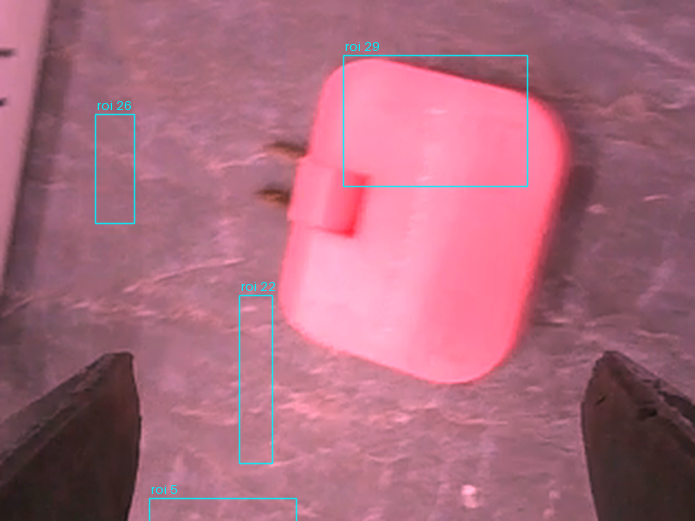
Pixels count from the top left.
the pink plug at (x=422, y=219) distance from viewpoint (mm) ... 206
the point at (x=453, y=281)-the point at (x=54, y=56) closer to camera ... point at (x=453, y=281)
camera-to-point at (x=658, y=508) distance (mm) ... 109
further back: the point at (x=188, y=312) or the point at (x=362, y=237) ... point at (x=188, y=312)
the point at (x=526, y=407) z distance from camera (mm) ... 219
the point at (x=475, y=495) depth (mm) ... 227
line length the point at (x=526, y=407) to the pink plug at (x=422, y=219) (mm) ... 51
